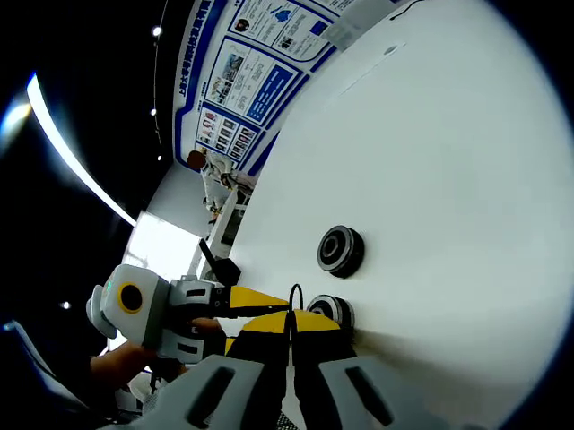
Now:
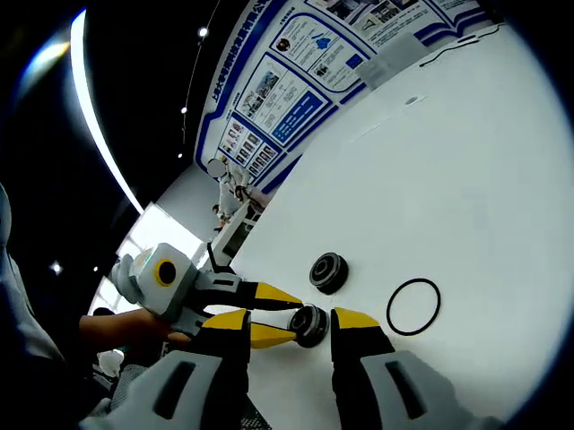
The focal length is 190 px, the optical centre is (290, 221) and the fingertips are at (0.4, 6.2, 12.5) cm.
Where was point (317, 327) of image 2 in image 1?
[341, 319]
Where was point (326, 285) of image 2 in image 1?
[342, 268]
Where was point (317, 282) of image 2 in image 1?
[330, 266]
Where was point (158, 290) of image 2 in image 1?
[128, 319]
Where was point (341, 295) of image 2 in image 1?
[359, 278]
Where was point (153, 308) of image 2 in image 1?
[132, 338]
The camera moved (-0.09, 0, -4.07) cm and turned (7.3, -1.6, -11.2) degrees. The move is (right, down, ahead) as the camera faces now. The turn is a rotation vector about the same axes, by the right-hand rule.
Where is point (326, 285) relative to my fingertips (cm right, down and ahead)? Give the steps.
In image 1: (342, 268)
Lens distortion: small
Without the rotation = (342, 268) rotated by (-7.3, 1.6, 11.2) degrees = (337, 305)
Parallax in y = 305 − 285 = 20 px
Pixels from centre = 305 − 221 = 84 px
Depth = (focal length × move down − pixels from centre × move ahead) / parallax = (190 × 0 − 84 × (-4.07)) / 20 = (0 − (-341.88)) / 20 = 341.88 / 20 = 17.1 cm
Right of the camera ≈ 3.4 cm
Down from the camera ≈ 6.1 cm
Offset = (right, down, depth) − fingertips = (3.4, 6.1, 17.1) − (0.4, 6.2, 12.5) = (3.0, -0.1, 4.6) cm
Would the fingertips close on that exact spot? no
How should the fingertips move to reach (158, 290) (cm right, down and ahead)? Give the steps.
In image 1: (128, 319)
Lens distortion: too large to triangulate
Depth ≈ 13.9 cm
Right of the camera ≈ -12.6 cm
Down from the camera ≈ 6.6 cm
Offset = (right, down, depth) − fingertips = (-12.6, 6.6, 13.9) − (0.4, 6.2, 12.5) = (-13.0, 0.4, 1.4) cm
Would the fingertips close on that exact spot? no
